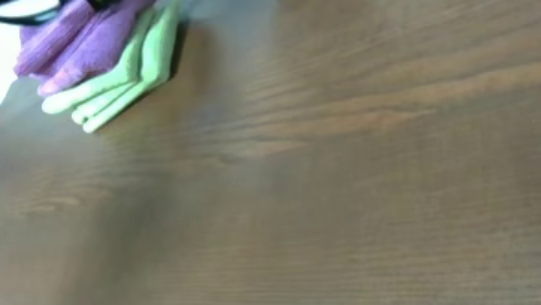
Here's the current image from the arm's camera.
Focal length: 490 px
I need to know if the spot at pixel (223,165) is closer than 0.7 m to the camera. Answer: yep
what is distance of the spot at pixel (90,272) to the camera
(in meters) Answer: 0.502 m
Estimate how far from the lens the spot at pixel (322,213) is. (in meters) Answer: 0.330 m
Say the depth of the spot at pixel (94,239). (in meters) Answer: 0.528 m
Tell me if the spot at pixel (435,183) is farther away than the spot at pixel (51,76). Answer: nope
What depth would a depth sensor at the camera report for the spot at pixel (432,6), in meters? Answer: 0.355 m
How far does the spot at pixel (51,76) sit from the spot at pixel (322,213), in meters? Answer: 0.438 m
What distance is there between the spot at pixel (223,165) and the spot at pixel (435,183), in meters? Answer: 0.209 m
